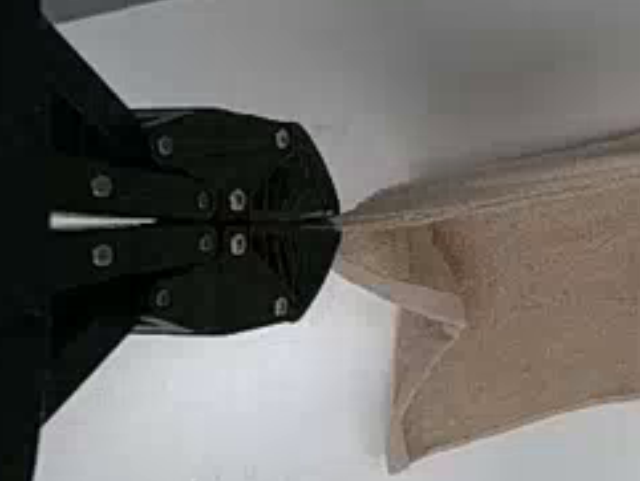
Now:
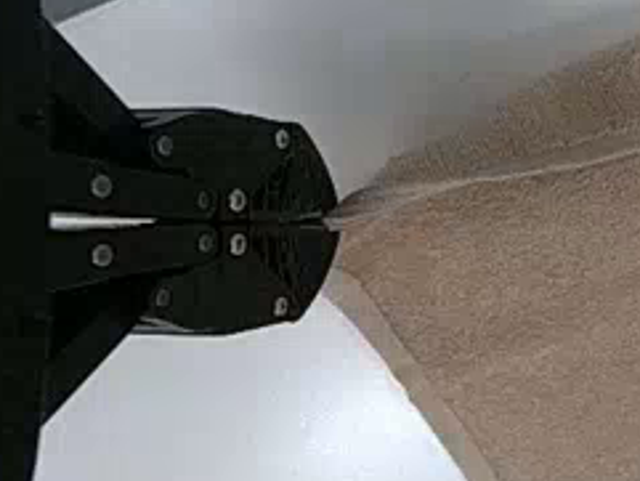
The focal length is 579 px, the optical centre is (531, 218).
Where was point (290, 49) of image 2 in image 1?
[197, 86]
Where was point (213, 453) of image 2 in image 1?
[87, 426]
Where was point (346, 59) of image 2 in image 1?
[249, 100]
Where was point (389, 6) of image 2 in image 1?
[293, 60]
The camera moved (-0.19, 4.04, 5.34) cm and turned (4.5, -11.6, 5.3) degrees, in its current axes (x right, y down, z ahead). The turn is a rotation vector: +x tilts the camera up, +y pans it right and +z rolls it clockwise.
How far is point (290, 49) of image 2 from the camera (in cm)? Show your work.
Match in image 1: (197, 86)
Lens distortion: small
Without the rotation = (197, 86) rotated by (-4.5, 11.6, -5.3) degrees = (334, 166)
Disparity in y = 166 − 49 = 117 px
Pixels from centre = 166 − 218 = -52 px
Depth = (focal length × move down − pixels from centre × move ahead) ÷ disparity = (579 × 4.04 − (-52) × 5.34) ÷ 117 = (2339.16 − (-277.68)) ÷ 117 = 2616.84 ÷ 117 = 22.4 cm
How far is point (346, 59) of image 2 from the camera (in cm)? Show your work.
Match in image 1: (249, 100)
Lens distortion: small
Without the rotation = (249, 100) rotated by (-4.5, 11.6, -5.3) degrees = (378, 173)
Disparity in y = 173 − 59 = 114 px
Pixels from centre = 173 − 218 = -45 px
Depth = (focal length × move down − pixels from centre × move ahead) ÷ disparity = (579 × 4.04 − (-45) × 5.34) ÷ 114 = (2339.16 − (-240.3)) ÷ 114 = 2579.46 ÷ 114 = 22.6 cm
